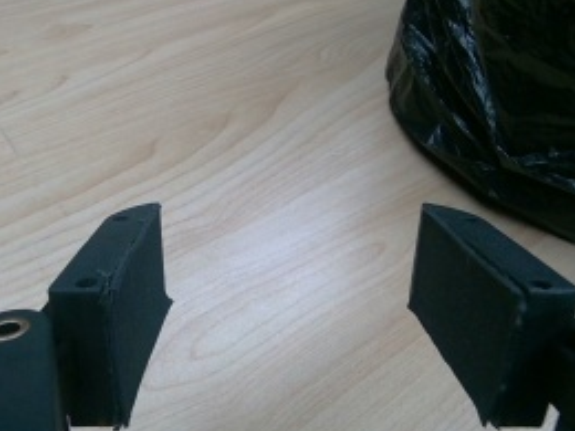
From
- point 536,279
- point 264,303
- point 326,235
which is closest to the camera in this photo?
point 536,279

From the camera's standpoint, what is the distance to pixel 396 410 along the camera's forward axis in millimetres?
177

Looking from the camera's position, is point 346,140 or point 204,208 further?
point 346,140

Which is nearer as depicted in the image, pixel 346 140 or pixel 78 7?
pixel 346 140

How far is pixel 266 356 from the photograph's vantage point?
18.8cm

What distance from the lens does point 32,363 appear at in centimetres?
6.0

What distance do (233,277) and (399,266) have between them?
0.08m

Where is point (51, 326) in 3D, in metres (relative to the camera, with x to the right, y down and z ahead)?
(-0.036, 0.017, 0.069)

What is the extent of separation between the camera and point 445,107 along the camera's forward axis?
10.39 inches

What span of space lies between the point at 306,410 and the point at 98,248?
0.12 meters

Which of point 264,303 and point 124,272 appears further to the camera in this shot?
point 264,303

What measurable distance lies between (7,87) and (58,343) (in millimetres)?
294

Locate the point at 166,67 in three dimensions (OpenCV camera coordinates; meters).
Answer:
(-0.084, -0.103, 0.333)

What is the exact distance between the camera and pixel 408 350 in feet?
0.64

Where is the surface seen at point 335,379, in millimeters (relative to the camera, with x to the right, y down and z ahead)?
(18, 63, 184)

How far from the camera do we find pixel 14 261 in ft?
0.68

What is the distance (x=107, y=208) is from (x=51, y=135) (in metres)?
0.07

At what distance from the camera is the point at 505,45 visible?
205 millimetres

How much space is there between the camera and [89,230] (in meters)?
0.22

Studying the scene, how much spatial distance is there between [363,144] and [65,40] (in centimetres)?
23.6

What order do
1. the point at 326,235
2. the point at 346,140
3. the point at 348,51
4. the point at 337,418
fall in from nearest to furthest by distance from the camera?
the point at 337,418 < the point at 326,235 < the point at 346,140 < the point at 348,51

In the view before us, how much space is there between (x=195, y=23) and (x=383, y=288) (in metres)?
0.28

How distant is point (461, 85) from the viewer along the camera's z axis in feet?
0.80
